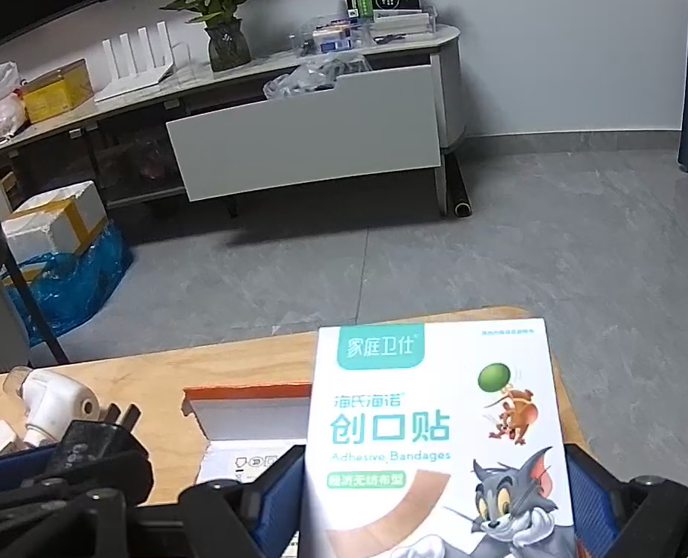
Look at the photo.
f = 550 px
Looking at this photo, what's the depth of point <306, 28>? 1.38 m
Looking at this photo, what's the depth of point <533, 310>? 1.01 m
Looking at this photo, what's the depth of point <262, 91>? 1.24 m
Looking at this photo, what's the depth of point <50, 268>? 1.20 m
